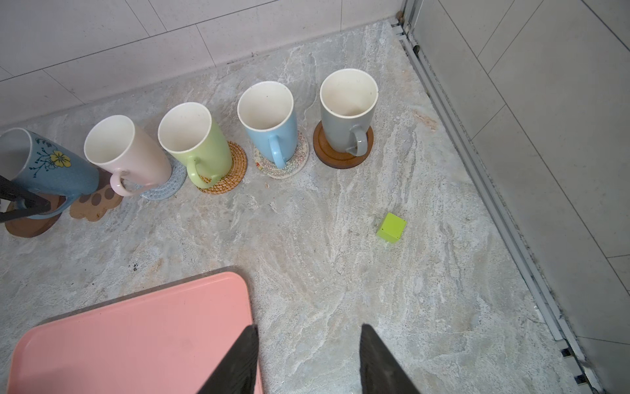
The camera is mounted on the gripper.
1. Is the pink mug inside 60 cm of the manipulator's finger tips?
Yes.
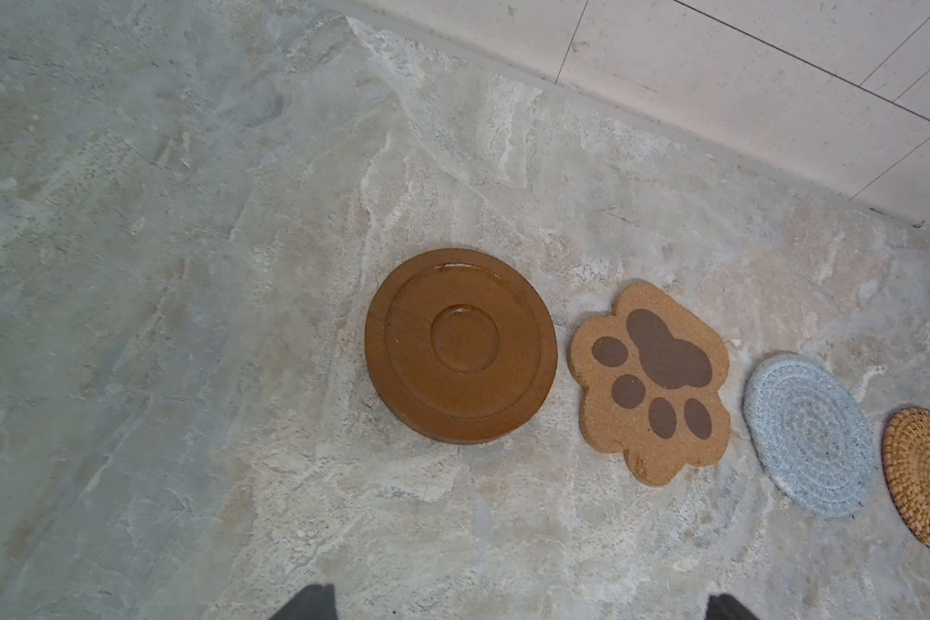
2. Is the tan cork paw-print coaster @ x=651, y=381 inside 12 cm of the manipulator's finger tips?
No.
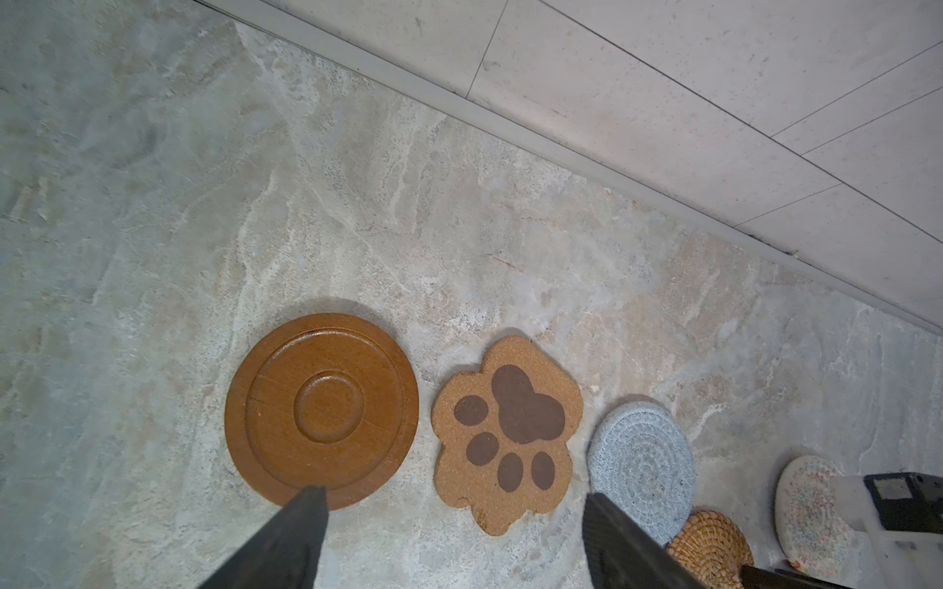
3. Is the coasters @ x=320, y=410 inside 6 cm of the manipulator's finger tips?
No.
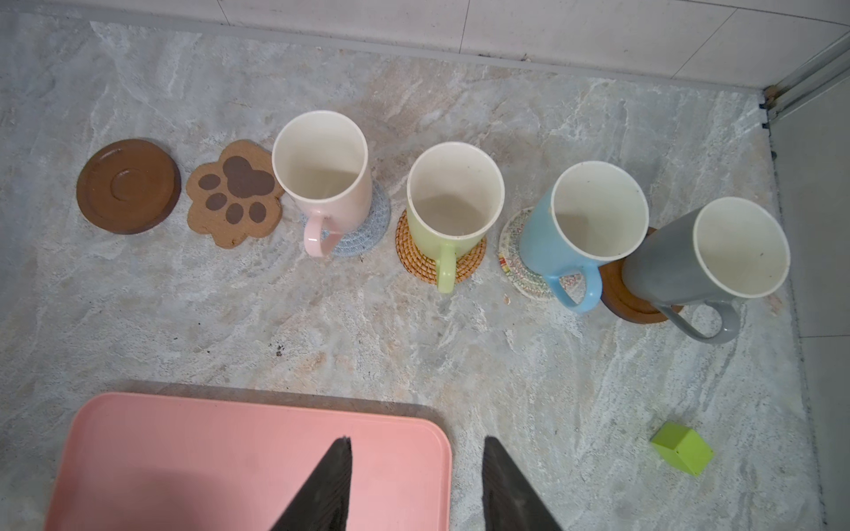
4. Is the patterned coaster @ x=515, y=262 inside 43 cm of the manipulator's finger tips?
Yes.
